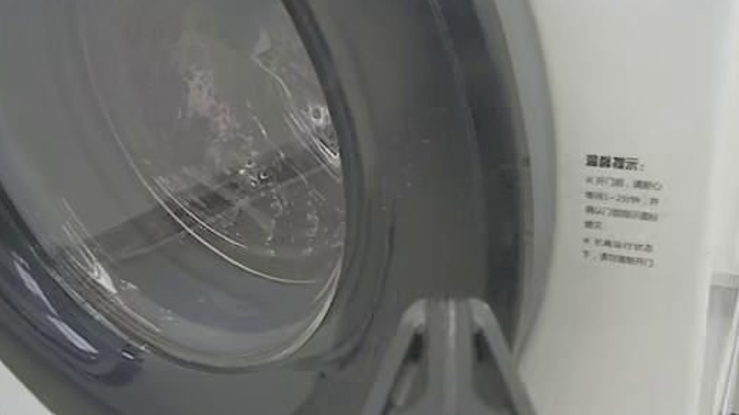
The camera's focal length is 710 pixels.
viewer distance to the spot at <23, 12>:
0.406 m
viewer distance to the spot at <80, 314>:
0.476 m
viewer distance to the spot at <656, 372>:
0.300 m
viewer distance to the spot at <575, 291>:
0.305 m
